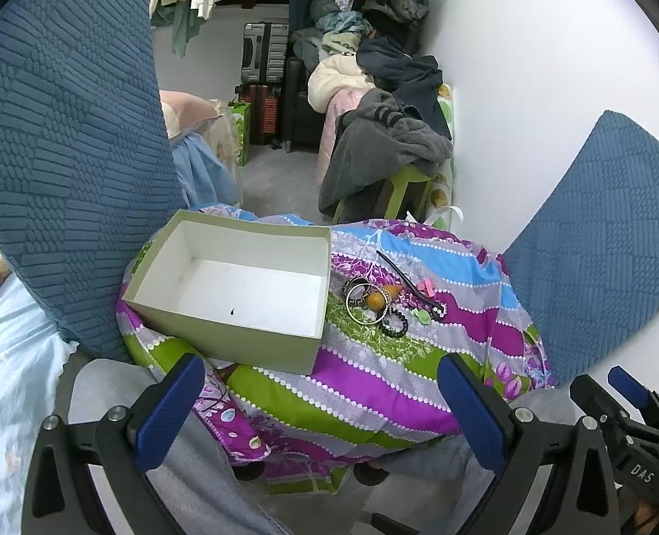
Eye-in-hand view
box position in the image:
(234, 289)
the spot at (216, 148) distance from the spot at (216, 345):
65 centimetres
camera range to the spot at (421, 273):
50 centimetres
